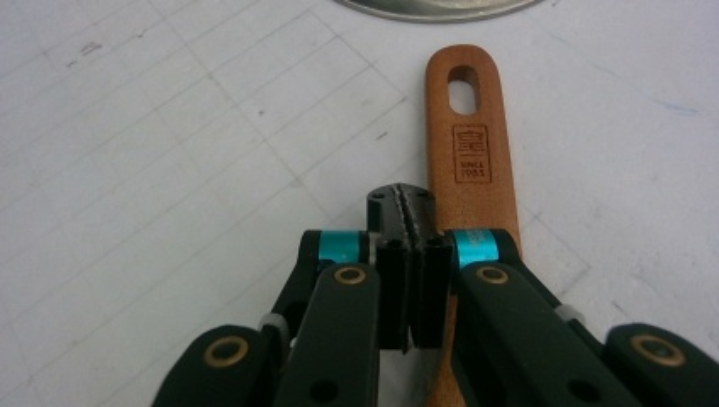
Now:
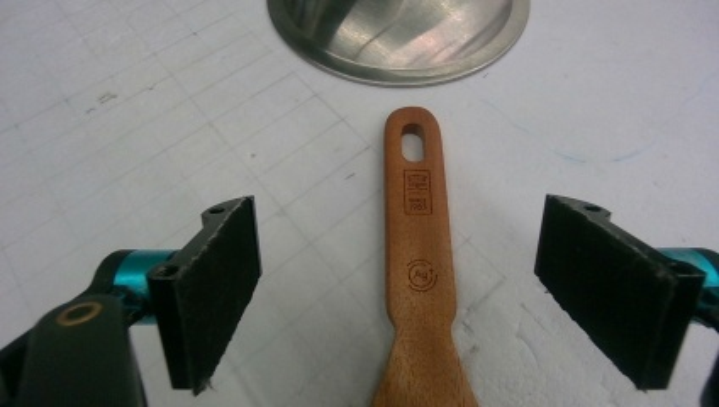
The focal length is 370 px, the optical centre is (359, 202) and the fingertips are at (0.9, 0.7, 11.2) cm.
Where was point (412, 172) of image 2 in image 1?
[464, 128]
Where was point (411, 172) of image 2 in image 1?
[462, 128]
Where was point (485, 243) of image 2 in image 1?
[561, 220]
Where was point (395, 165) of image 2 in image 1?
[442, 119]
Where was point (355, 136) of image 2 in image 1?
[387, 85]
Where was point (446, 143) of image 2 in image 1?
[506, 90]
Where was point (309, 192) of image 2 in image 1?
[331, 157]
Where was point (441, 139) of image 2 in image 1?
[500, 86]
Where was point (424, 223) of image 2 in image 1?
[482, 194]
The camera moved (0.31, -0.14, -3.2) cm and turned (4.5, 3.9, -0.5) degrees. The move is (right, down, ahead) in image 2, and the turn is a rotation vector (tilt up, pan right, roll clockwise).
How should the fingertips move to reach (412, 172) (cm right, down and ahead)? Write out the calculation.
Same point in image 1: (464, 128)
Lens distortion: small
Corrected for the turn = (464, 128) rotated by (-4.5, -3.9, 0.5) degrees = (437, 160)
Parallax in x = 437 - 412 = 25 px
Pixels from centre = 437 - 359 = 78 px
Depth = (focal length * move right - pixels from centre * move ahead) / parallax = (370 * 0.31 - 78 * (-3.2)) / 25 = (114.7 - (-249.6)) / 25 = 364.3 / 25 = 14.6 cm
Right of the camera = (x - centre x) * depth / focal length = (412 - 359) * 14.6 / 370 = 2.1 cm
Down from the camera = (y - centre y) * depth / focal length = (172 - 202) * 14.6 / 370 = -1.2 cm
From the fingertips = (right, down, depth) - fingertips = (2.1, -1.2, 14.6) - (0.9, 0.7, 11.2) = (1.2, -1.9, 3.4) cm
If I closed now, would that point be between the fingertips? no
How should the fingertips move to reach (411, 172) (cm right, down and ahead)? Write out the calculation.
Same point in image 1: (462, 128)
Lens distortion: small
Corrected for the turn = (462, 128) rotated by (-4.5, -3.9, 0.5) degrees = (435, 160)
Parallax in x = 435 - 411 = 24 px
Pixels from centre = 435 - 359 = 76 px
Depth = (focal length * move right - pixels from centre * move ahead) / parallax = (370 * 0.31 - 76 * (-3.2)) / 24 = (114.7 - (-243.2)) / 24 = 357.9 / 24 = 14.9 cm
Right of the camera = (x - centre x) * depth / focal length = (411 - 359) * 14.9 / 370 = 2.1 cm
Down from the camera = (y - centre y) * depth / focal length = (172 - 202) * 14.9 / 370 = -1.2 cm
From the fingertips = (right, down, depth) - fingertips = (2.1, -1.2, 14.9) - (0.9, 0.7, 11.2) = (1.2, -1.9, 3.7) cm
If I closed now, would that point be between the fingertips? no
